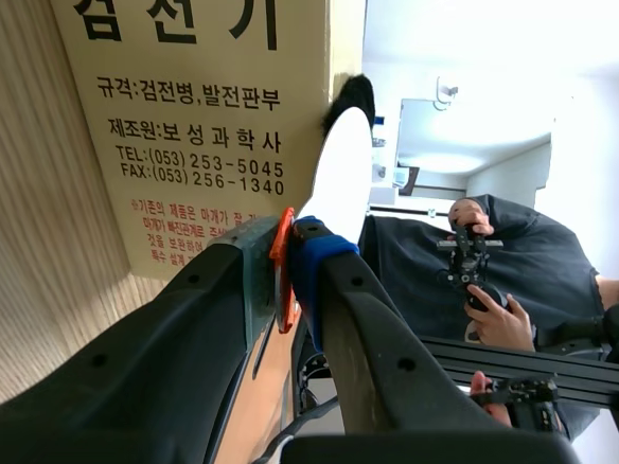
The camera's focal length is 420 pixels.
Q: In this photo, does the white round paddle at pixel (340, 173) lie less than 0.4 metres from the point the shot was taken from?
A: Yes
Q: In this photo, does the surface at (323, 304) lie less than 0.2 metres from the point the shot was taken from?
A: Yes
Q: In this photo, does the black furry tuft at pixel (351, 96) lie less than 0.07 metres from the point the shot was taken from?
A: No
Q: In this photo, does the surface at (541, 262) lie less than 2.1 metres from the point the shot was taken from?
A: Yes
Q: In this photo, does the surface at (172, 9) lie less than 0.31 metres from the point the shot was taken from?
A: Yes
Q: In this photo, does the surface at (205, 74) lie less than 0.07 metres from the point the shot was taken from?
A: No
